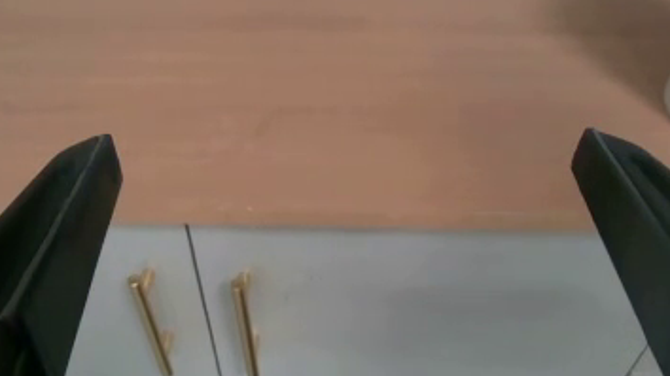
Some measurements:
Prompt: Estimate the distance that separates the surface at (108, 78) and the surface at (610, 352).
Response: That's roughly 20.7 in.

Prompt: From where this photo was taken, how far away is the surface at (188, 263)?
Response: I'd say 18.1 in.

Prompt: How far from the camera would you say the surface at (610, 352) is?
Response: The camera is 23.2 in from the surface at (610, 352).

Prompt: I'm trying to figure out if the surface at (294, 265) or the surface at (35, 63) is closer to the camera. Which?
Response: Closer: the surface at (294, 265)

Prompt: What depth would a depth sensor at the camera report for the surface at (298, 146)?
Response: About 18.7 in from the camera.

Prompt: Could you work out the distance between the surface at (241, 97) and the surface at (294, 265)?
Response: roughly 6.1 in

